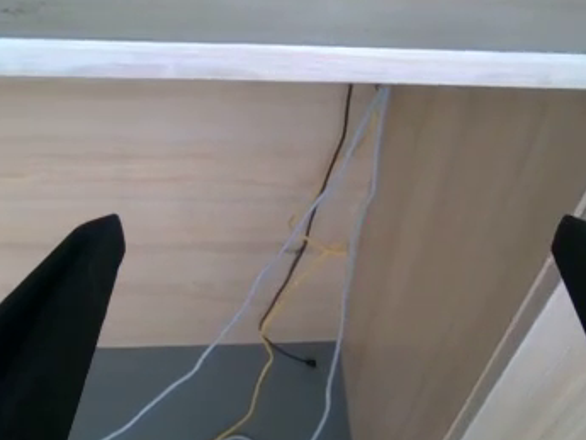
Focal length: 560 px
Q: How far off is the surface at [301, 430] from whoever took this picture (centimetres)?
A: approximately 111.2cm
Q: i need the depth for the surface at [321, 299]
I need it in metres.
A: approximately 1.158m
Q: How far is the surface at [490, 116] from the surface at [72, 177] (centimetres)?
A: approximately 66.7cm
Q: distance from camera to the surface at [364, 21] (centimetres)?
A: approximately 30.5cm
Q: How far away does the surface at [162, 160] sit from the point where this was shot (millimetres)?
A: approximately 910mm
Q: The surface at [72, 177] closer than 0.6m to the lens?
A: no
